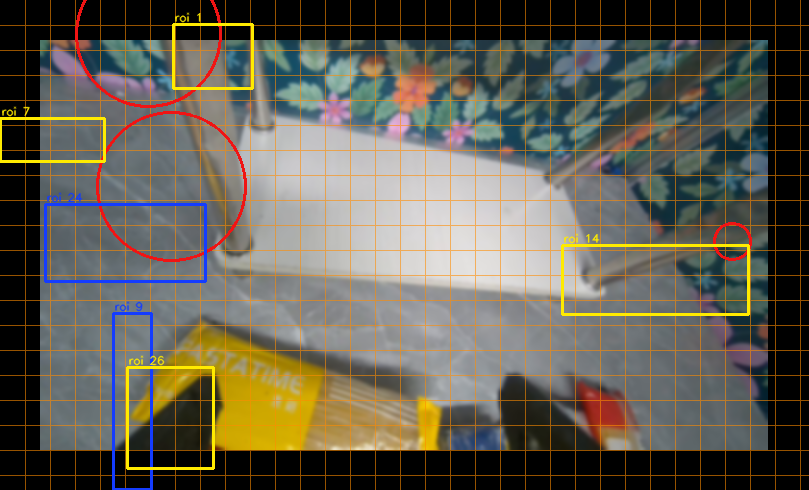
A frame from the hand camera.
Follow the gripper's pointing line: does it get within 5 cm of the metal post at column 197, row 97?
no
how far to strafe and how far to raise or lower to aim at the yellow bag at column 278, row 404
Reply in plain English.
Pointing the fingers straight at the yellow bag at column 278, row 404 calls for a shift of 7.3 cm left and 16.4 cm down.
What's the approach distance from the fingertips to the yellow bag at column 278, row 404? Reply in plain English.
Ignoring sideways offset, the yellow bag at column 278, row 404 is ahead of the fingertips along the gripper's pointing direction by 10.7 cm.
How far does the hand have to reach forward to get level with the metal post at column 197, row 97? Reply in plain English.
Depth-wise, along the approach, the metal post at column 197, row 97 lies in front of the fingers by 9.2 cm.
